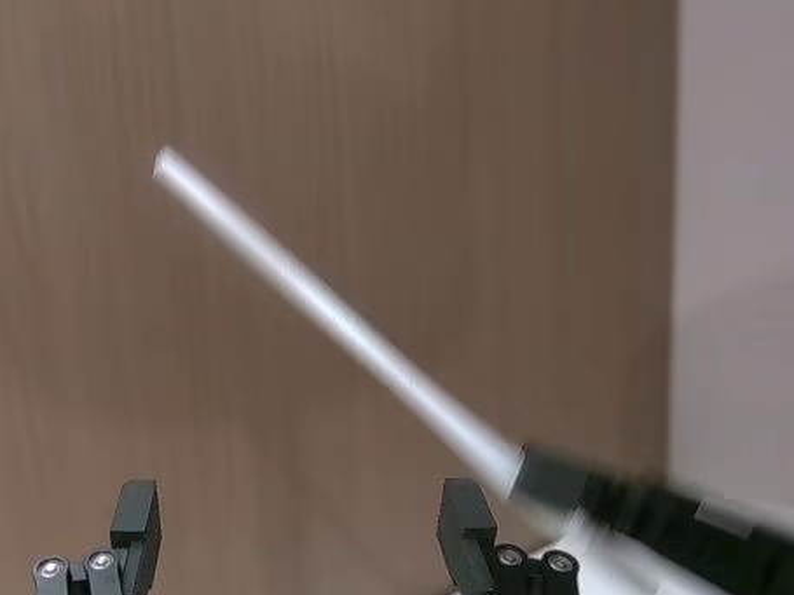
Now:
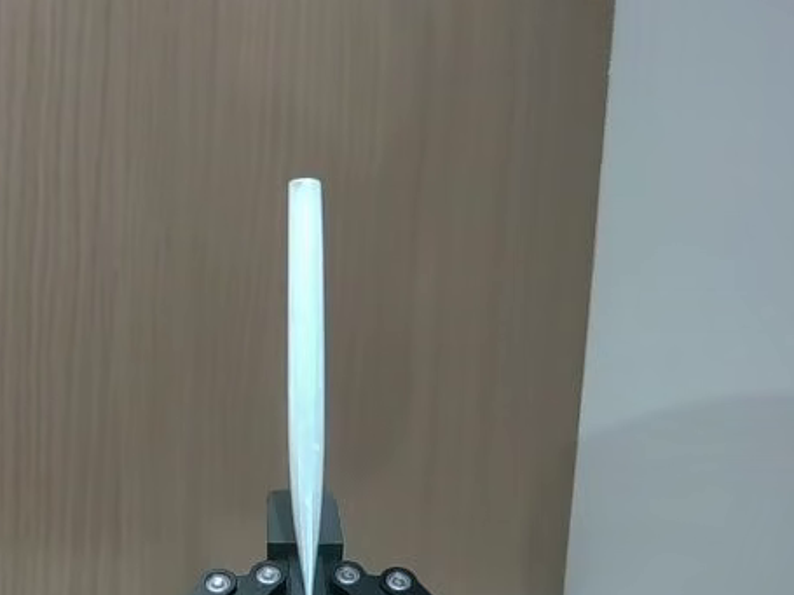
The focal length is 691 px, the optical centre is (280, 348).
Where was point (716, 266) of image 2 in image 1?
out of view
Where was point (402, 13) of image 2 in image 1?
out of view
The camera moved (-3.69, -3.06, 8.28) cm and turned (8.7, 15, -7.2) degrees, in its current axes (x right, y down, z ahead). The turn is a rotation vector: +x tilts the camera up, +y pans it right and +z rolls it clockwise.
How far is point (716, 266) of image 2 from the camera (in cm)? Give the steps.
In image 1: out of view, so can't triangulate
Depth ≈ 59.6 cm
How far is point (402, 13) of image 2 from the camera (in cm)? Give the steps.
In image 1: out of view, so can't triangulate
Depth ≈ 45.0 cm
